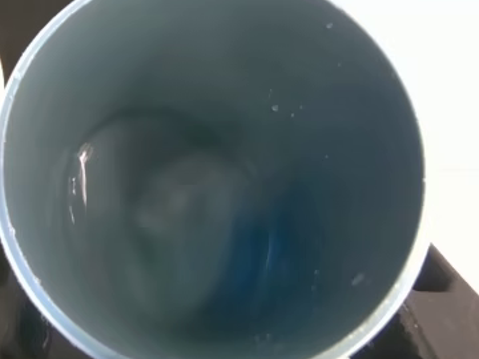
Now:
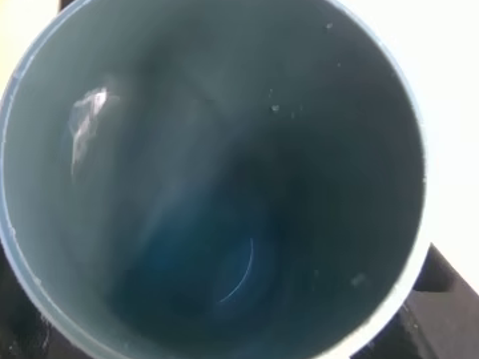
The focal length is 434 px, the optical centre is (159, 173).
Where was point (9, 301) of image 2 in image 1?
on the gripper
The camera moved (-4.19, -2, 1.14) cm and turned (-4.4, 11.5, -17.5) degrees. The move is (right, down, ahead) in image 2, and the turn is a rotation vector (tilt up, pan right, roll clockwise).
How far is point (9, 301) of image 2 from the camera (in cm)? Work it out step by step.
Same point in image 1: it moves with the camera, so can't triangulate
Estimated depth ≈ 7.8 cm
